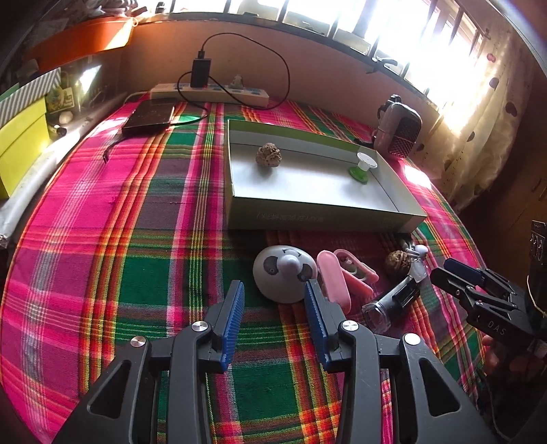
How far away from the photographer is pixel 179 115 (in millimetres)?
291

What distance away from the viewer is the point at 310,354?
12.3cm

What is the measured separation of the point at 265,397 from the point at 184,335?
2.88 inches

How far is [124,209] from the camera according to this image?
0.154 metres

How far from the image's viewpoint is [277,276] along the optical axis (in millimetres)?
137

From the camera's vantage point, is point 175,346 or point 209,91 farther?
point 209,91

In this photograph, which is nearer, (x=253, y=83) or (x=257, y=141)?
(x=257, y=141)

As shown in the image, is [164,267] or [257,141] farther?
[257,141]

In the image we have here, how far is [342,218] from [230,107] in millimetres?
324

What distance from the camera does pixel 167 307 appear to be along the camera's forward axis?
0.119 metres

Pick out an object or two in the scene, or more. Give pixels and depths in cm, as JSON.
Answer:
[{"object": "walnut", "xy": [268, 155], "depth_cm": 21.7}, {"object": "dark vial", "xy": [393, 302], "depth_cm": 14.0}, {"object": "power strip", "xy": [212, 94], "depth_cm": 35.0}, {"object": "green-and-white spool", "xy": [362, 167], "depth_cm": 27.6}, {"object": "shallow grey-green box", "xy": [308, 215], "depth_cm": 17.3}]

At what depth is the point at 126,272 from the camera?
0.123 m

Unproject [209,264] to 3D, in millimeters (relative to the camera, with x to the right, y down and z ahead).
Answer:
(-47, 23, 147)

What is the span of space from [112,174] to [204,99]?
0.276 meters

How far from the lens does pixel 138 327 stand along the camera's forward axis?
0.104m

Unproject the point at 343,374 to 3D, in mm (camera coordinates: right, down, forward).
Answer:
(48, 99, 117)

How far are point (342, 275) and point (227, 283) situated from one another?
0.081m

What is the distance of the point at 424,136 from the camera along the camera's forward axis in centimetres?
62.3
